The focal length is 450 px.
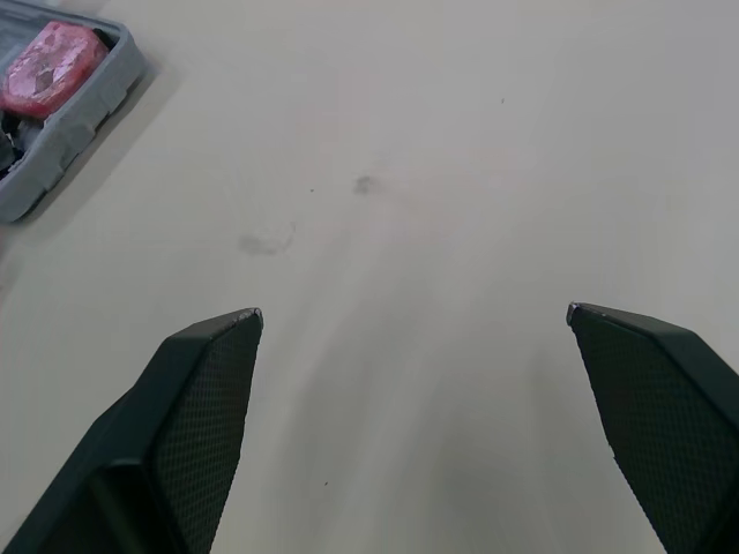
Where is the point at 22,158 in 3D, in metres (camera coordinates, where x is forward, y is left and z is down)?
(0.209, 0.162, -0.055)

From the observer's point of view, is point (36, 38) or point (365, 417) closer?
point (365, 417)

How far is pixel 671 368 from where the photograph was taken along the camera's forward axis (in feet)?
0.220

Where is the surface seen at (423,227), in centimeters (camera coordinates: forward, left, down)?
(16.9, -1.9, -1.8)

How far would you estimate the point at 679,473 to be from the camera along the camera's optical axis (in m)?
0.067

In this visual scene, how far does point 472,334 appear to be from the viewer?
0.145 meters

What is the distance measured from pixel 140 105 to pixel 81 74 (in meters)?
0.028

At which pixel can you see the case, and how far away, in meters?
(81,109), 0.220 meters

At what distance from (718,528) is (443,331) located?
93mm

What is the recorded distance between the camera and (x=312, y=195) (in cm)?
18.6

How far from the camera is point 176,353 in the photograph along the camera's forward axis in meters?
0.070

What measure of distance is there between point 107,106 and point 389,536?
0.235 meters

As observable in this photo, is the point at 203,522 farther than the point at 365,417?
No

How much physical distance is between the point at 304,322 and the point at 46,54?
0.209 meters

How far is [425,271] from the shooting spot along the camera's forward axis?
0.161m

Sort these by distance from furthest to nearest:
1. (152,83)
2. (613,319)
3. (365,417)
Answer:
(152,83) → (365,417) → (613,319)

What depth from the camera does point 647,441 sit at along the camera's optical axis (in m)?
0.074

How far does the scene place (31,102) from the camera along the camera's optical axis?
221 millimetres
